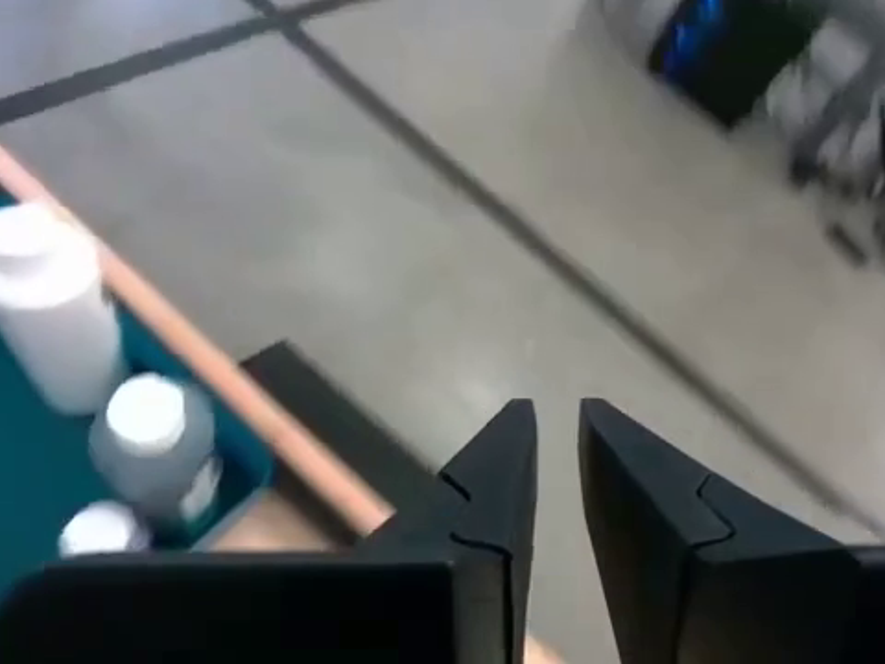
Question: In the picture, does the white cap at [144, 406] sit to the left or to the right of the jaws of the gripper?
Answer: left

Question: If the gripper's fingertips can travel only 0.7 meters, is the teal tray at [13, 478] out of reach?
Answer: no

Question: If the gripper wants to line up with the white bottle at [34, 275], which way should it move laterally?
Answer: left

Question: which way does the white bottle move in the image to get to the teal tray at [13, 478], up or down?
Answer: down

